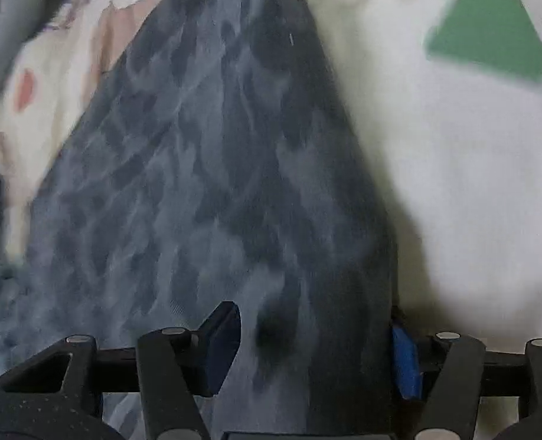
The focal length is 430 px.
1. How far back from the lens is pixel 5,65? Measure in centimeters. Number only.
62.1
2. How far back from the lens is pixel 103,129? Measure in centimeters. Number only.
29.1
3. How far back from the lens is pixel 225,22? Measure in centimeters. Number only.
18.9
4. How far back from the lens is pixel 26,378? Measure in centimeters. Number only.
7.3
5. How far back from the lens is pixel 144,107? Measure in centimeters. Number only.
24.7
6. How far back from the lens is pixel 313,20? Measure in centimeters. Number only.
16.7
